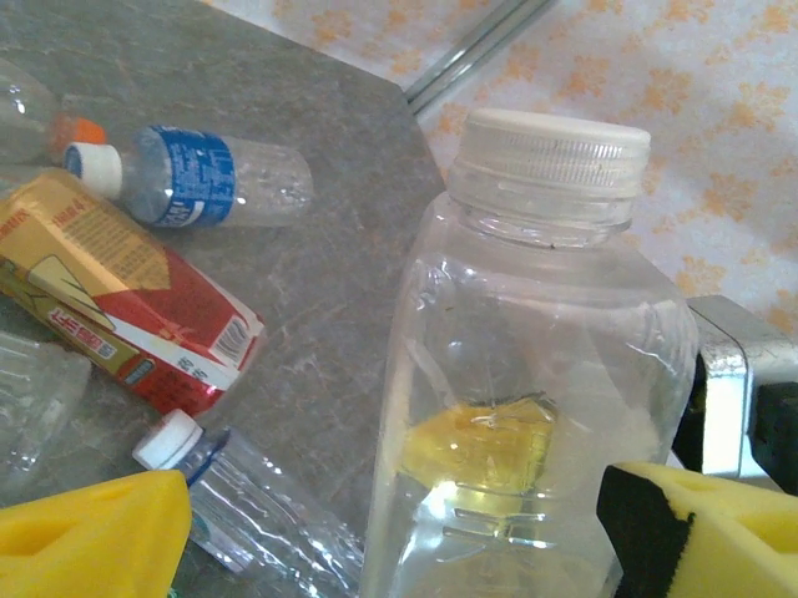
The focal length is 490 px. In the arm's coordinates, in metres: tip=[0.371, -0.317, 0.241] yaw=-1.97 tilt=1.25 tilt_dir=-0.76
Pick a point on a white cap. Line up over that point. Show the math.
White cap: at (176, 435)
Where the gripper would land: (41, 585)
Gap right in the image ~ 0.024 m
Gap up in the image ~ 0.066 m
Image right, in the arm's axes = (cos(yaw), sin(yaw)) = (cos(-1.97), sin(-1.97)) = (-0.389, -0.921)
Image up, in the arm's axes = (-sin(yaw), cos(yaw)) = (0.921, -0.389)
Move = gap right * image right + gap up * image up = 0.024 * (-0.389, -0.921) + 0.066 * (0.921, -0.389) = (0.051, -0.048) m
Target = tip + move = (0.371, -0.317) + (0.051, -0.048) = (0.422, -0.365) m
Length of the move = sqrt(0.051**2 + (-0.048)**2) = 0.070 m
Already lined up (within 0.02 m)? 0.070 >= 0.02, so no
